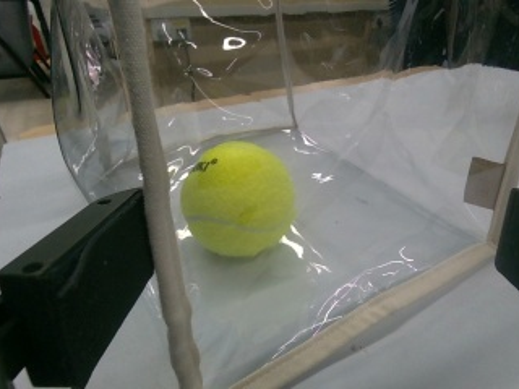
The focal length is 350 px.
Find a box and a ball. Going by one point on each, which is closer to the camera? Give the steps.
Box: pixel (150, 162), depth ≈ 7.7 cm
Ball: pixel (239, 198), depth ≈ 19.3 cm
Comparison: 7.7 < 19.3
Answer: box
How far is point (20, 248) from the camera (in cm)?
22.4
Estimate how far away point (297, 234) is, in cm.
24.2
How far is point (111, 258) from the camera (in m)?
0.070
